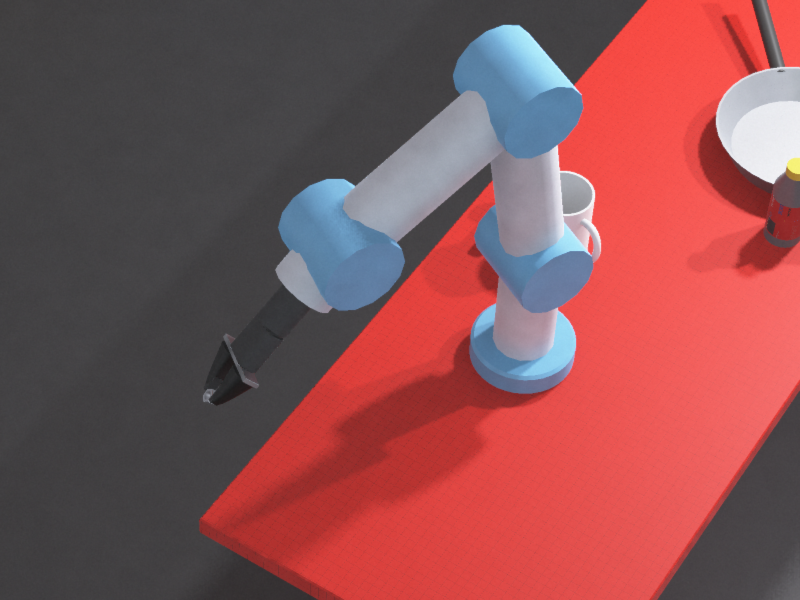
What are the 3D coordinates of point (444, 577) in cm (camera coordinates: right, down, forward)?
(5.3, 32.8, 273.3)

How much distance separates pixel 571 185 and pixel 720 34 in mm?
463

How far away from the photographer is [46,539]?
3.595 m

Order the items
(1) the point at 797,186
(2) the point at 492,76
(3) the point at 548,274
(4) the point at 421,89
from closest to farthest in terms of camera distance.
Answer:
1. (2) the point at 492,76
2. (3) the point at 548,274
3. (1) the point at 797,186
4. (4) the point at 421,89

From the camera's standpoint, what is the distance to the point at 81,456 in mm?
3701

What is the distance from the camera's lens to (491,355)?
114.55 inches

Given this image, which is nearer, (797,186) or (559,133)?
(559,133)

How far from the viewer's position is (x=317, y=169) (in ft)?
13.546

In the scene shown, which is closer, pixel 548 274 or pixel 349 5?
pixel 548 274

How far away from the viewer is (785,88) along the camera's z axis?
3262 millimetres

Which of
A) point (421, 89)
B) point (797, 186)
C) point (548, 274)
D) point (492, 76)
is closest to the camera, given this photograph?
point (492, 76)

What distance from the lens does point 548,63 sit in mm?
2538

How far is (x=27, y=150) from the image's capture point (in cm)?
413.5

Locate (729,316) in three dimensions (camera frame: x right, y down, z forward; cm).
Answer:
(42.9, 2.1, 301.1)

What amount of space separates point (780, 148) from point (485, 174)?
1.001 metres

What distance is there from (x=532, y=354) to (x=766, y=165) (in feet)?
1.678

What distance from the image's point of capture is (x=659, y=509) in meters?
2.807

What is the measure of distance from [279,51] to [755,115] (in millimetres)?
1313

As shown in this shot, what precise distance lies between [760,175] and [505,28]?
28.75 inches

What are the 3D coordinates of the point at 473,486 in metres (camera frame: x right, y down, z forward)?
(0.090, 0.228, 2.820)

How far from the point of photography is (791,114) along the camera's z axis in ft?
10.667

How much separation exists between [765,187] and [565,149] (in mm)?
279

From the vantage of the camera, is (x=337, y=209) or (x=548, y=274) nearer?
(x=337, y=209)
